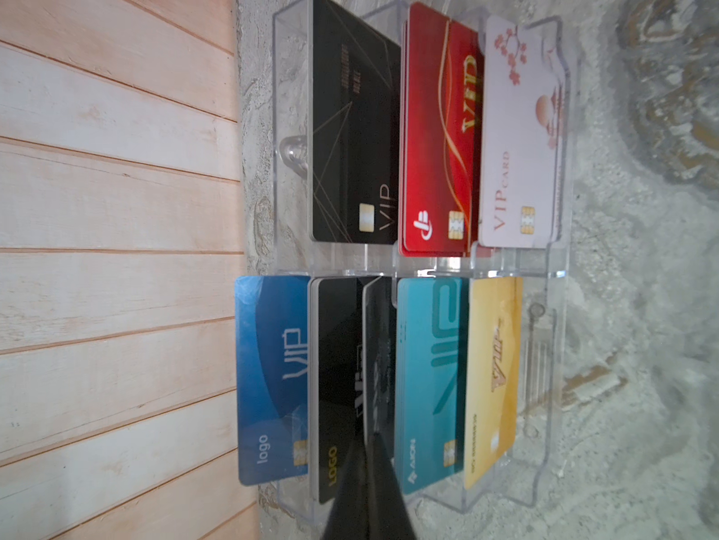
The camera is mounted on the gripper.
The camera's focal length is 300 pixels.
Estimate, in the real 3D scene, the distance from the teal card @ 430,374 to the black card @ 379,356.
About 24mm.

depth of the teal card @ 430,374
About 129mm.

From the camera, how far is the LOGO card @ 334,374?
About 122mm.

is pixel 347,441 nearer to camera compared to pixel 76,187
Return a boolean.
True

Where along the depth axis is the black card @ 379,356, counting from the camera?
About 126mm.

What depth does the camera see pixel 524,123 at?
About 126mm.

